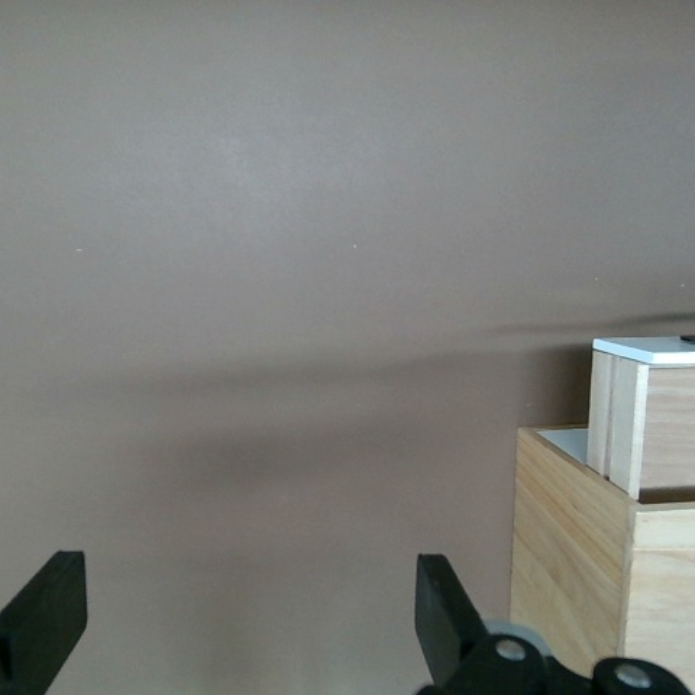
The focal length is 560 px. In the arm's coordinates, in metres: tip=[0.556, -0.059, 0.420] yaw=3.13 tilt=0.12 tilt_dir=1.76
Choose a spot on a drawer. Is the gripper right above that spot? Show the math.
Drawer: pixel (675, 420)
Spot straight below the gripper: (267, 328)
Error right in the image ≈ 0.312 m
Error up in the image ≈ -0.048 m
Image right, in the arm's axes = (cos(yaw), sin(yaw)) = (cos(3.13), sin(3.13)) = (-1.000, 0.012)
Image up, in the arm's axes = (-sin(yaw), cos(yaw)) = (-0.012, -1.000)
Move = error right · image right + error up · image up = 0.312 · (-1.000, 0.012) + (-0.048) · (-0.012, -1.000) = (-0.311, 0.052) m
Goal = tip + move = (0.556, -0.059) + (-0.311, 0.052) = (0.245, -0.007) m
Length of the move = √((-0.311)² + 0.052²) = 0.315 m
Lined up (within 0.02 m)? 0.315 ≥ 0.02, so no
